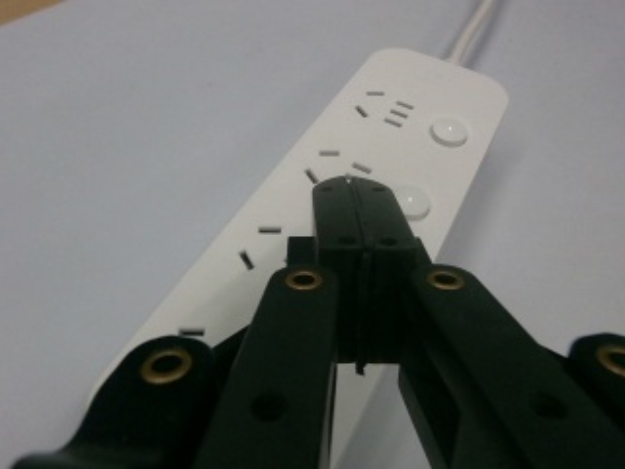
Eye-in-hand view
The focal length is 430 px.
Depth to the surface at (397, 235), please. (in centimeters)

8.5

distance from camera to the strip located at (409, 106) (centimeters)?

18.4

